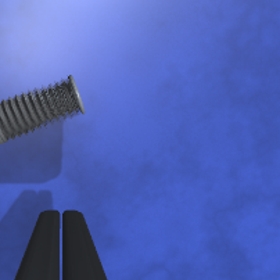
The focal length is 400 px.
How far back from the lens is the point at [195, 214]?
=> The point at [195, 214] sits about 19 cm away.
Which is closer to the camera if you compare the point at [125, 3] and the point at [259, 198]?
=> Closer: the point at [125, 3]
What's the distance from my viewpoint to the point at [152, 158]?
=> The depth is 17 cm.
